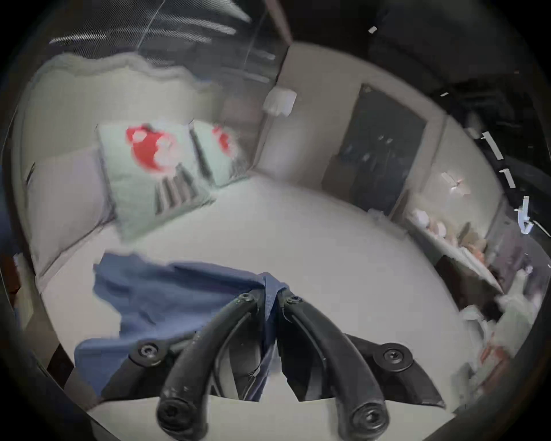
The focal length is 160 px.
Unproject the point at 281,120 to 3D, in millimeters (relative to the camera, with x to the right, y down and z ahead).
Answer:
(93, -1714, 2461)

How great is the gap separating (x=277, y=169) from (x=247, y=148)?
729 mm

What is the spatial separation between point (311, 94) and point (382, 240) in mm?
2581

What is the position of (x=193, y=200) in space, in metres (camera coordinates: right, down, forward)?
(-0.298, -0.070, 0.539)

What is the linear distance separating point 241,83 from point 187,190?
164.1 centimetres

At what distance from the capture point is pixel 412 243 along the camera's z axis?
1019 mm

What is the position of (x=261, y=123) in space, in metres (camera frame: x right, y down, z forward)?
(-0.247, -1.599, 2.402)

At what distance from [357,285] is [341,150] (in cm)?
259.0

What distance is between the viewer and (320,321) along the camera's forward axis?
6.8 centimetres

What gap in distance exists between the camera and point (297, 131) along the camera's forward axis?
98.08 inches

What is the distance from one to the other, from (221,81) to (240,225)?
1359 mm

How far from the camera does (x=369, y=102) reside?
1985 mm

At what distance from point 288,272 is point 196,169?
20.02 inches

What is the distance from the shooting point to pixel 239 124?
1.790 metres

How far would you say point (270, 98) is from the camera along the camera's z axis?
1.681 meters

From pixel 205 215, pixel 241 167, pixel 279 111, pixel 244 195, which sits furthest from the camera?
pixel 279 111

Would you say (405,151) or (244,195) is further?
(405,151)

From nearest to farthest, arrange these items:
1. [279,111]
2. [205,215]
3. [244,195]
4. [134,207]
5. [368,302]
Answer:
[134,207], [368,302], [205,215], [244,195], [279,111]

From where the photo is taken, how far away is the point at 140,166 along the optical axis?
1.174ft

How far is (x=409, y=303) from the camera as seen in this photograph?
0.430 meters

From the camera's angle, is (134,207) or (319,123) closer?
(134,207)

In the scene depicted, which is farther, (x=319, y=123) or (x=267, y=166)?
(x=267, y=166)

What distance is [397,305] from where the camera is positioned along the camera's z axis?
41.6 centimetres
